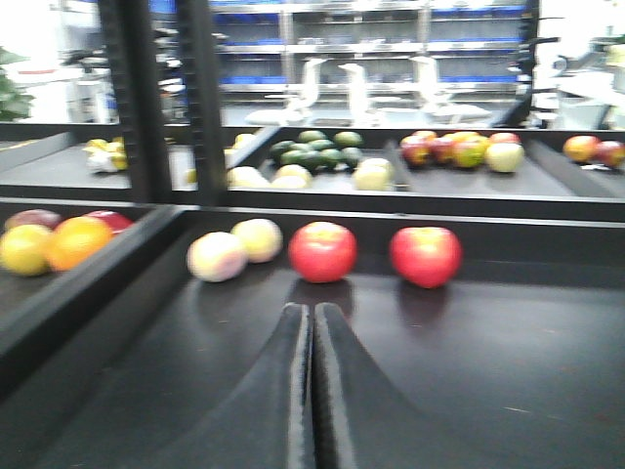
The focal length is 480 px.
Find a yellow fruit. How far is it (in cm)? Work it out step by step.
Position in the image: (24, 241)
Endpoints: (26, 225), (26, 276)
Size in the image = 276 - 225 = 51 px
Actual size ~ 8.0 cm
Depth = focal length * actual size / size in the image = 480 * 8.0 / 51 = 75.3 cm
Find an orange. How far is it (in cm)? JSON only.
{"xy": [79, 236], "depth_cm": 74.7}
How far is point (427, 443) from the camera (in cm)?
6.6
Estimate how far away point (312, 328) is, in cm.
10.9
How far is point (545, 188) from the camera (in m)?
1.191
